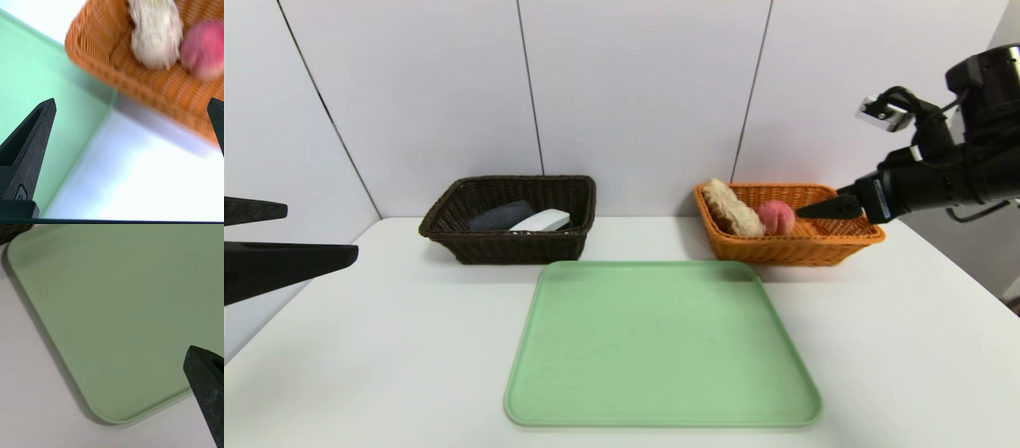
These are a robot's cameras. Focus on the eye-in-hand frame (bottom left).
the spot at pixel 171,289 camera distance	48.4 centimetres
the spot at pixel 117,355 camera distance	43.3 centimetres
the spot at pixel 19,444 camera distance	36.9 centimetres
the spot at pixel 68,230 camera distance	49.8 centimetres
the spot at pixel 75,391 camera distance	40.7 centimetres
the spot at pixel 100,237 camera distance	50.0 centimetres
